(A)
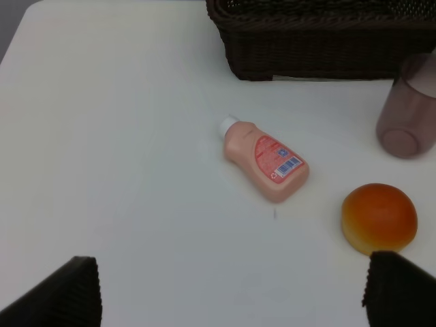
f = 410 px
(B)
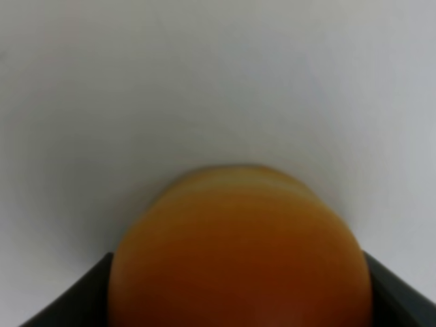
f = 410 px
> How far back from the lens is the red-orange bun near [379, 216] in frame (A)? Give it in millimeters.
~363 millimeters.
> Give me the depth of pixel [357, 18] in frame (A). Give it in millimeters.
~444 millimeters.
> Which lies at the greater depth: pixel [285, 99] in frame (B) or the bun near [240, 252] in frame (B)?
Pixel [285, 99] in frame (B).
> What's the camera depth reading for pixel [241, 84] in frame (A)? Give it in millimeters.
~527 millimeters.
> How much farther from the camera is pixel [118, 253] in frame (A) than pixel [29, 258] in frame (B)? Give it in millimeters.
260 millimeters.
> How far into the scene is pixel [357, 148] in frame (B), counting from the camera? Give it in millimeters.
~116 millimeters.
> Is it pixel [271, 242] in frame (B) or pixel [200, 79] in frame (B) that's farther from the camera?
Pixel [200, 79] in frame (B).
